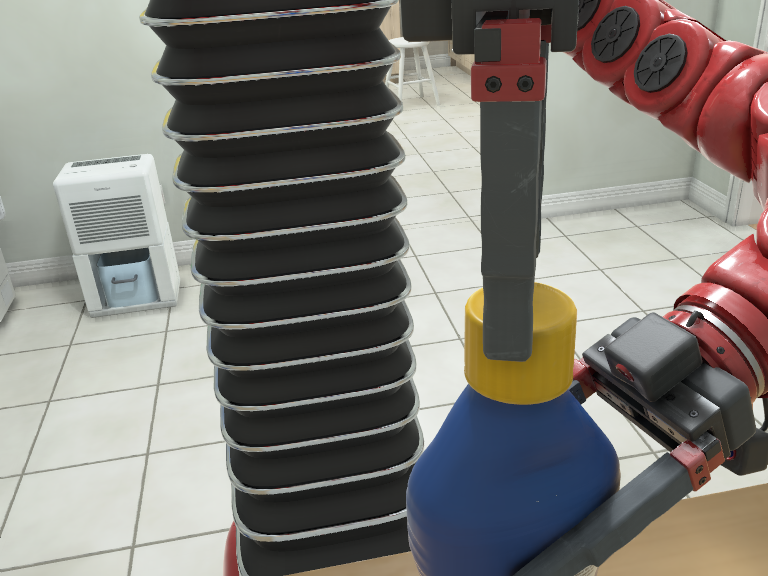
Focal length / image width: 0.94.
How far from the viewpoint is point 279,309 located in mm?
1071

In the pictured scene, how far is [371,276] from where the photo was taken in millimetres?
1092

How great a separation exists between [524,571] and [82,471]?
1.871 m

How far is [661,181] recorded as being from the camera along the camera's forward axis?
3.325m

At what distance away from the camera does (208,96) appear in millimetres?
925

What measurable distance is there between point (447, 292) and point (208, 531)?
1.316 meters

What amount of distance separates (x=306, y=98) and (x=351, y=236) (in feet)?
0.688

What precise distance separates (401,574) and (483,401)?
249mm

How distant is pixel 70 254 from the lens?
9.735ft

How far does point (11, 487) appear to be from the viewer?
1.910 meters

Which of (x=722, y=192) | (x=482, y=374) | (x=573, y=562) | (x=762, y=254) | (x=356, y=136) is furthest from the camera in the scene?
(x=722, y=192)

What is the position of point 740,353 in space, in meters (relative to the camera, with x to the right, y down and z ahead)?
(0.181, 0.033, 0.366)

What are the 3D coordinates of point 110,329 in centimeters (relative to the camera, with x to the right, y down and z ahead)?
(-99.3, 15.1, 261.9)

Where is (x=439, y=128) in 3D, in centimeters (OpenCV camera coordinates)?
(36.0, -103.4, 467.4)

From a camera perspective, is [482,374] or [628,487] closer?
[482,374]

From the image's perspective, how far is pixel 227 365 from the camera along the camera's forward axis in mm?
1096

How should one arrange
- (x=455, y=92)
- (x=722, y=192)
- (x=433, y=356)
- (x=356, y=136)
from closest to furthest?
(x=356, y=136) < (x=433, y=356) < (x=722, y=192) < (x=455, y=92)

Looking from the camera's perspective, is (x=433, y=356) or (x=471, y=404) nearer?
(x=471, y=404)

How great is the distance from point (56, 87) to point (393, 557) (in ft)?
8.643

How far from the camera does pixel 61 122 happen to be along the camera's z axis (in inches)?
107.42

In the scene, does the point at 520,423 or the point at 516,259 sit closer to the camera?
the point at 516,259

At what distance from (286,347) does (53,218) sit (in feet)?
7.112

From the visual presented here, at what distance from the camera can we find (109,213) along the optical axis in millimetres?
2529
